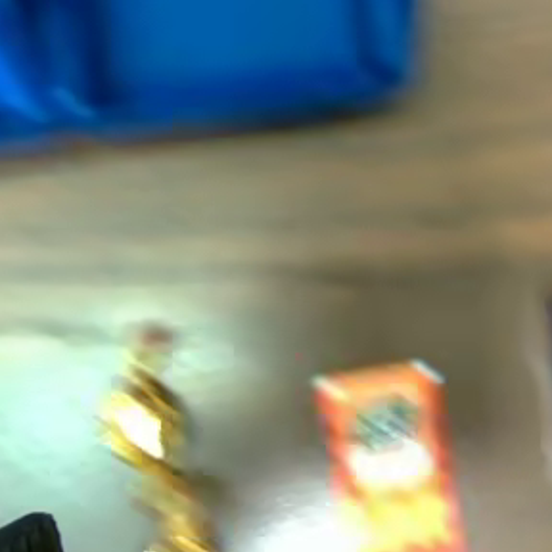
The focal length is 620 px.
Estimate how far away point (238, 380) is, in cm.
21.5
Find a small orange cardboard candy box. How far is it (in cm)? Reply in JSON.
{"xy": [380, 403], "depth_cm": 20.6}
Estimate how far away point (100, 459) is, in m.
0.21
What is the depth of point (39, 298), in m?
0.21
